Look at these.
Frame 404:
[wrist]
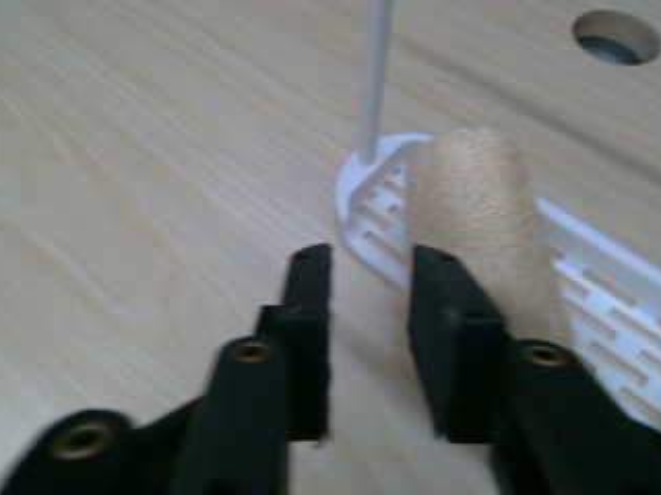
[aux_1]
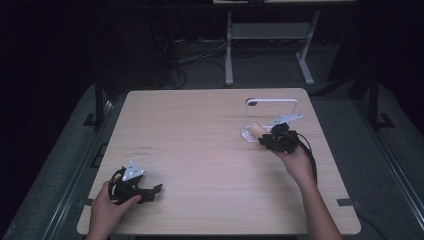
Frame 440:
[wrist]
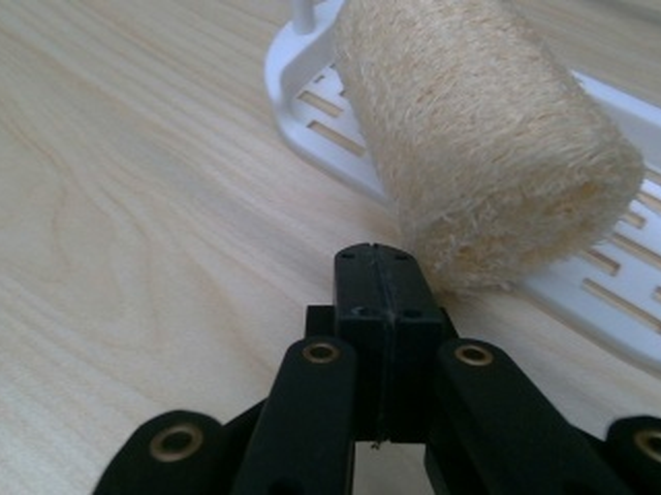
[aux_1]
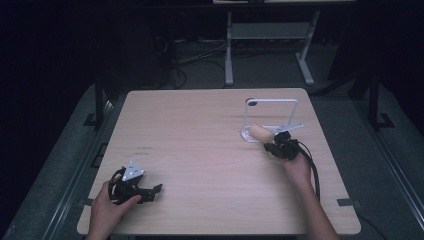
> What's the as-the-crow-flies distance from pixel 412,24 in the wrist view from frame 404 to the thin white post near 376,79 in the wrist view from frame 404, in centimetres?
13.2 centimeters
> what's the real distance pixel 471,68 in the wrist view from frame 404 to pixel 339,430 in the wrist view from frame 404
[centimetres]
19.9 centimeters
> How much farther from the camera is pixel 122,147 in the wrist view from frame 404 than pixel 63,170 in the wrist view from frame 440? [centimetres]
7.1 centimeters
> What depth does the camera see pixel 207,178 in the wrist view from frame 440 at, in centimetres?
14.4 centimeters
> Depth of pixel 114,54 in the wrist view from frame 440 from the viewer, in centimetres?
17.2 centimeters
